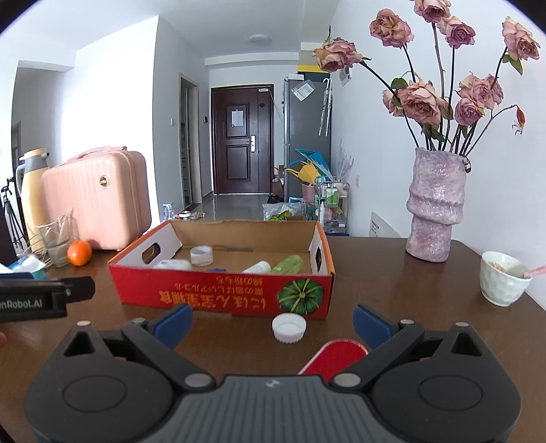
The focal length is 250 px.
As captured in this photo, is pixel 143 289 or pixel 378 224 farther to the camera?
pixel 378 224

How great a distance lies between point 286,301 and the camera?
1.045ft

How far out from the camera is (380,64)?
1083 mm

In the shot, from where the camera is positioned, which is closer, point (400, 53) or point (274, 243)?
point (274, 243)

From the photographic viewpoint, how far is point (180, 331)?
107 millimetres

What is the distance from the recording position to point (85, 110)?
215.5 cm

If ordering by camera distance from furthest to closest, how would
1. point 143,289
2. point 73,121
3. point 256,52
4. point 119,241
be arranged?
1. point 256,52
2. point 73,121
3. point 119,241
4. point 143,289

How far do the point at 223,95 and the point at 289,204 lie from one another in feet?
9.276

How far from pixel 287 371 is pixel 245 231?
32.9 cm

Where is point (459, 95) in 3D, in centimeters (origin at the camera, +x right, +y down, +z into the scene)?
(33.7, -27.5, 30.7)

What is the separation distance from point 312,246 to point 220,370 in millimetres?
313

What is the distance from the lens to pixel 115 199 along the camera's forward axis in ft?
1.547

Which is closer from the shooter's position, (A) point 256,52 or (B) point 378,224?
(B) point 378,224

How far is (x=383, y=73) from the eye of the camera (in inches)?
42.29

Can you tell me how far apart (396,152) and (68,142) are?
3.620 metres

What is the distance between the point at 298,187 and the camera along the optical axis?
292.6 centimetres

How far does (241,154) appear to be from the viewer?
446.7 cm

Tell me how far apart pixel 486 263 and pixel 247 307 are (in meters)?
0.400

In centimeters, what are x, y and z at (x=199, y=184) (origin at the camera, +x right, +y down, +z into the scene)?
(-120.7, -100.6, 392.4)

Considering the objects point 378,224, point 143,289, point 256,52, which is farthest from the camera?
point 256,52

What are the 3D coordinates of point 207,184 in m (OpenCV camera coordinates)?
(-1.206, -1.111, 4.414)

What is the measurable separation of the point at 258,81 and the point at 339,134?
2.597 m

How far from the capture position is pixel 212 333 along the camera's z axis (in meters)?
0.303
